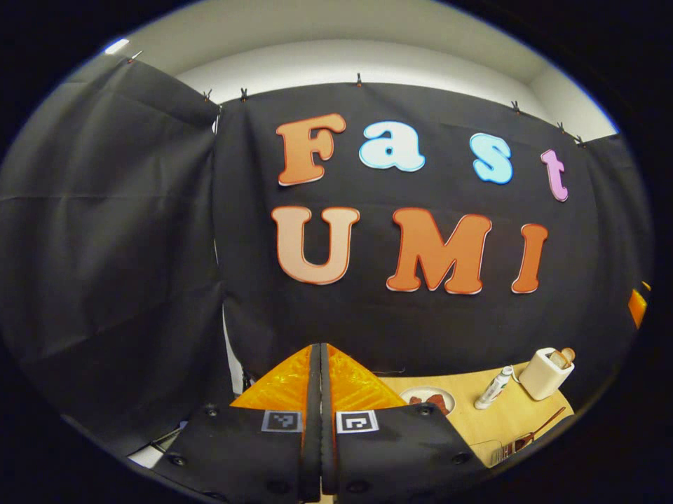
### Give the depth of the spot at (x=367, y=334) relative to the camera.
~79 cm

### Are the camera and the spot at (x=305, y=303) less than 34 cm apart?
no

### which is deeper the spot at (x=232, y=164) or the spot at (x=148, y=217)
the spot at (x=232, y=164)

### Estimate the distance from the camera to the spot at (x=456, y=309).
~69 cm

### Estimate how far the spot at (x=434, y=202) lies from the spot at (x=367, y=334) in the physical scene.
~59 cm

